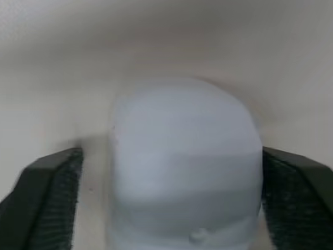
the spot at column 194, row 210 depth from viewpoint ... 8.1 cm
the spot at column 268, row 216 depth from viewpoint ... 9.0 cm
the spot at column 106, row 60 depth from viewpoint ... 9.5 cm
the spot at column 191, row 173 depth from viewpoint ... 8.1 cm
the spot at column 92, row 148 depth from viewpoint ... 10.1 cm
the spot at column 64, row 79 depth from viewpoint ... 9.4 cm
